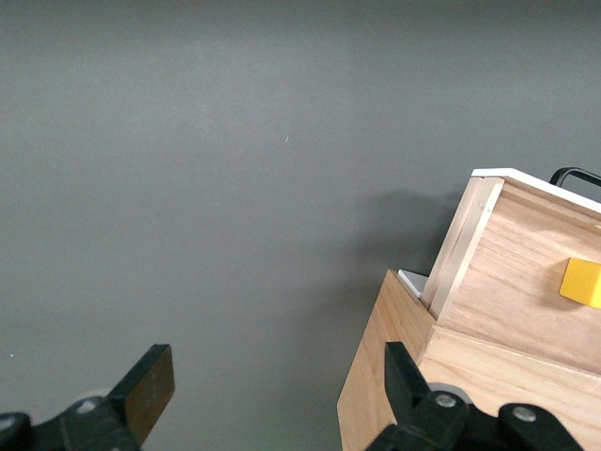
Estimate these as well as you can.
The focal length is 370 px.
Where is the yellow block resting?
Inside the wooden drawer.
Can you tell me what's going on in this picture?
Two black gripper fingers reach in from the bottom edge over a plain grey surface, with an open wooden drawer holding a yellow block on the right.
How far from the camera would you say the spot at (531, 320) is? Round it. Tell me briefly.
19 inches.
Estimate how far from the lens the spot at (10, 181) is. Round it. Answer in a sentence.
The spot at (10, 181) sits about 22 inches away.
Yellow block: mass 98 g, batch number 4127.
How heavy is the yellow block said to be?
98 g
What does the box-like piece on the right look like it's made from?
It seems to be made of light-coloured wood.
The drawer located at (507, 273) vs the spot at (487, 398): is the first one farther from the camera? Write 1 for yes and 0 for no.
1
